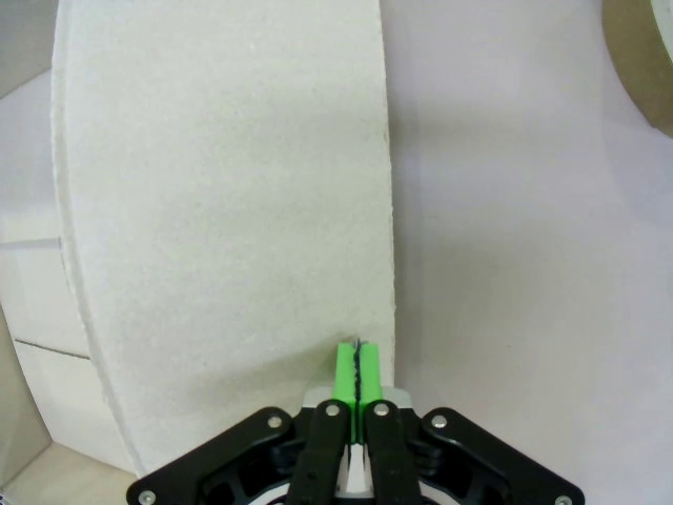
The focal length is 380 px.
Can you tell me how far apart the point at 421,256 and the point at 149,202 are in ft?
0.417

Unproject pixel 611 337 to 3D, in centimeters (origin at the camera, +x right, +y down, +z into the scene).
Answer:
(16.1, 4.4, 17.6)

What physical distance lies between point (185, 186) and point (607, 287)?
21.0 centimetres

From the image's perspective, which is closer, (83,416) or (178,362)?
(178,362)

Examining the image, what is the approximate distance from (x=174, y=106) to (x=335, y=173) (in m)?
0.061

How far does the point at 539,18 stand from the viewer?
0.465 ft

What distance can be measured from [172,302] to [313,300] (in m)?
0.051

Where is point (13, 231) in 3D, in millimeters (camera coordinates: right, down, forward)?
(-264, -24, 223)

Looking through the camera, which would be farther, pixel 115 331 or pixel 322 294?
pixel 322 294

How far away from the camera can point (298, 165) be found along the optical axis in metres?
0.127

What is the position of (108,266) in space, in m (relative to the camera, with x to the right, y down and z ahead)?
(-0.073, 0.002, 0.105)

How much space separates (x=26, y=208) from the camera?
21.4 centimetres

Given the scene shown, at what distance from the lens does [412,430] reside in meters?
0.094

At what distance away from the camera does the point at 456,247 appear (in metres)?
0.179

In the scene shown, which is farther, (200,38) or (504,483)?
(200,38)

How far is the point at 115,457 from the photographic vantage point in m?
0.265

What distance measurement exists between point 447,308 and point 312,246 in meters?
0.090

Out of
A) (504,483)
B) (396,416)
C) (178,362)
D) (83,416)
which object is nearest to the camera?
(504,483)

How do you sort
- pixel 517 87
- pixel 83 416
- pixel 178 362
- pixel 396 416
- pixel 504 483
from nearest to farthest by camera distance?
pixel 504 483, pixel 396 416, pixel 178 362, pixel 517 87, pixel 83 416

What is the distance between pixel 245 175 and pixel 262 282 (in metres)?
0.038

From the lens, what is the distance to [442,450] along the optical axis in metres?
0.087

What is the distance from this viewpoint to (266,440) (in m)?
0.088

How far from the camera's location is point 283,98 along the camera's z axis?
0.120 metres
